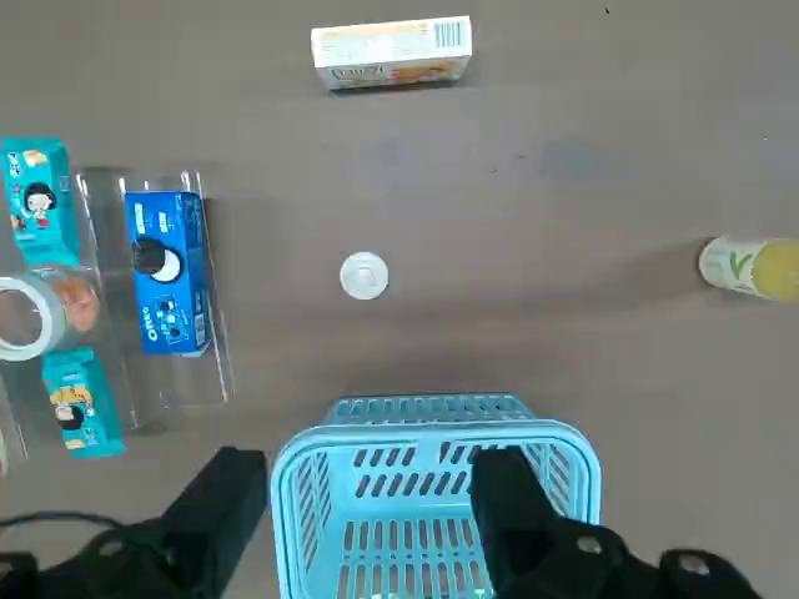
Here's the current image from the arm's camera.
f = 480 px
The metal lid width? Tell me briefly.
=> I'd put it at 61 millimetres.
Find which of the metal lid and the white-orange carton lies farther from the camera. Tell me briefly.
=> That would be the metal lid.
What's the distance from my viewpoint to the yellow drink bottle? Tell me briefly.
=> That's 515 millimetres.
